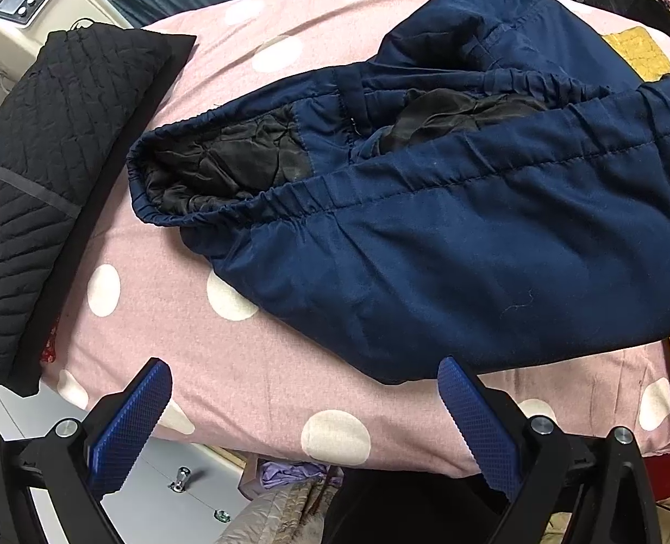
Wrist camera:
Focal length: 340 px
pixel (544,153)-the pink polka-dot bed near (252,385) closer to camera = Pixel (544,153).
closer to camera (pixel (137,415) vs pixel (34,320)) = Pixel (137,415).
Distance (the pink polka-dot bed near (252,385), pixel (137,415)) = 26.5 cm.
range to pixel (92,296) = 37.8 cm.
